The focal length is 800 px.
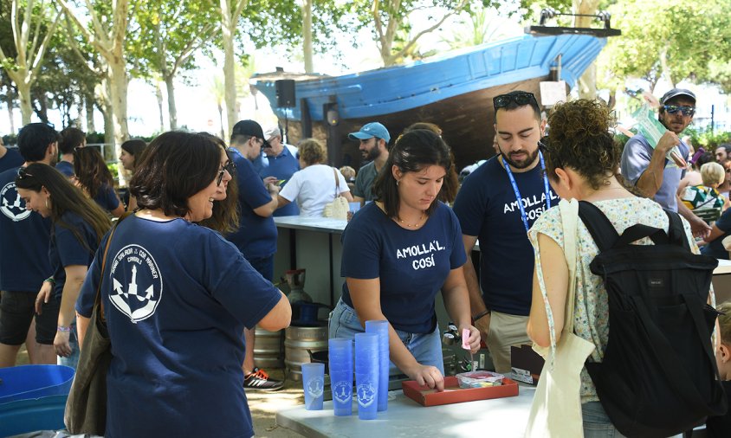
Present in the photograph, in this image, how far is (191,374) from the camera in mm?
2332

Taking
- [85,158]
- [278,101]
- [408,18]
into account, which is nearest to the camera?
[85,158]

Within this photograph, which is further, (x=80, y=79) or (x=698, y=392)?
(x=80, y=79)

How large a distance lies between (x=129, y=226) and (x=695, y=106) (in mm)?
4454

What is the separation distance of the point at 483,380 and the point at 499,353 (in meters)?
0.84

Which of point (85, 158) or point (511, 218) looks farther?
point (85, 158)

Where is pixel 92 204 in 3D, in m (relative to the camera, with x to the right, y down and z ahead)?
(-1.43, -0.08, 4.20)

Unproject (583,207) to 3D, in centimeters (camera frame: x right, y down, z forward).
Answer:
(59, -3, 217)

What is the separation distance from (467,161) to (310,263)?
16.4 meters

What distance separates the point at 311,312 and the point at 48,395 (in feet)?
11.4

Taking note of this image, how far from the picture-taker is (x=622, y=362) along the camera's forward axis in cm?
209

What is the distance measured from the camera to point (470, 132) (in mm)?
23062

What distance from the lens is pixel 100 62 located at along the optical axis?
35469 mm

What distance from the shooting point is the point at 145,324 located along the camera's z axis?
232 cm

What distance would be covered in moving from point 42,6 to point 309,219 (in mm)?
27650

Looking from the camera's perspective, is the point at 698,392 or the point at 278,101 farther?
the point at 278,101

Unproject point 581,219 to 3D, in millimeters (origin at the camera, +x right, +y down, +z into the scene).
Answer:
(581, 1, 2150)

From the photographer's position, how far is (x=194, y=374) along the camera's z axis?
2.34 m

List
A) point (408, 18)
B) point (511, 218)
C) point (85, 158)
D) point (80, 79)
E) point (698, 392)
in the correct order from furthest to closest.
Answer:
point (80, 79), point (408, 18), point (85, 158), point (511, 218), point (698, 392)

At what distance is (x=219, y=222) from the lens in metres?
3.54

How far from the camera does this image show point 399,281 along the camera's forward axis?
3.22 m

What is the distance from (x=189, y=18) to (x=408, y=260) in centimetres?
2857

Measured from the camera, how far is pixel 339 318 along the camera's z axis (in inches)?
134
